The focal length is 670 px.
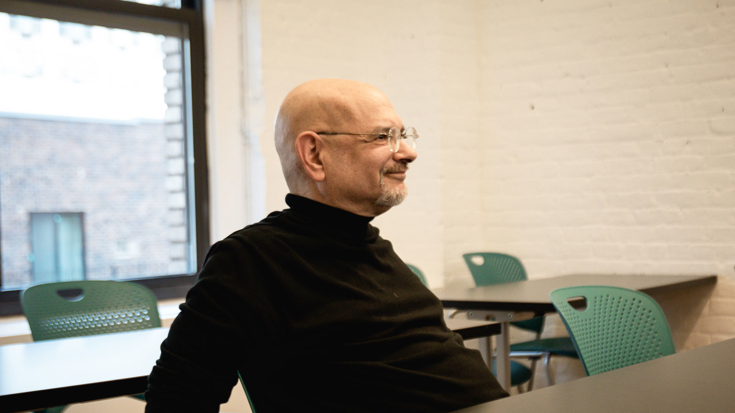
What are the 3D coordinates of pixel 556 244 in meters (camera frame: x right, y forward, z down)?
(1.11, 3.93, 0.22)

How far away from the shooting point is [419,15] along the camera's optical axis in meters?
3.94

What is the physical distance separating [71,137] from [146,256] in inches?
26.3

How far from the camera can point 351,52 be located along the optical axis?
3.76 m

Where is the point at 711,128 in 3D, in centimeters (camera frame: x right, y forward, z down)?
(177, 346, -40)

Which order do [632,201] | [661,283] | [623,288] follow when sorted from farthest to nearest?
1. [632,201]
2. [661,283]
3. [623,288]

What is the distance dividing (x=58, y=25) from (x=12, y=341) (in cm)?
146

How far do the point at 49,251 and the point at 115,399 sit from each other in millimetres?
744

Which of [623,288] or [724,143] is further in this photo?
[724,143]

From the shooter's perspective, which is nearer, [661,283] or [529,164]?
[661,283]

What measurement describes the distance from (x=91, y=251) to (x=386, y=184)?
2.30 metres

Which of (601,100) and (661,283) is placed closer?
(661,283)

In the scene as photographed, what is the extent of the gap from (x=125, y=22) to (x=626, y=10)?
2.66 m

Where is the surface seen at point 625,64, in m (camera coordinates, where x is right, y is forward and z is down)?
(1.42, 3.71, -0.78)

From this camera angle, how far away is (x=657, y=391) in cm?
107

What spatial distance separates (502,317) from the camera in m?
2.51

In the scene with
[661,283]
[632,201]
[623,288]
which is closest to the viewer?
[623,288]

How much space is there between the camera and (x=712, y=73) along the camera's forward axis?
346cm

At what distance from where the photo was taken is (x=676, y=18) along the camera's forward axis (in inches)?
140

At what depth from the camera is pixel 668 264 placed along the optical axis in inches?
141

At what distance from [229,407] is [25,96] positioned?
5.71 ft

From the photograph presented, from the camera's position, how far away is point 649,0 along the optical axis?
3.64 metres

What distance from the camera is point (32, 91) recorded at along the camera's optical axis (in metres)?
3.05
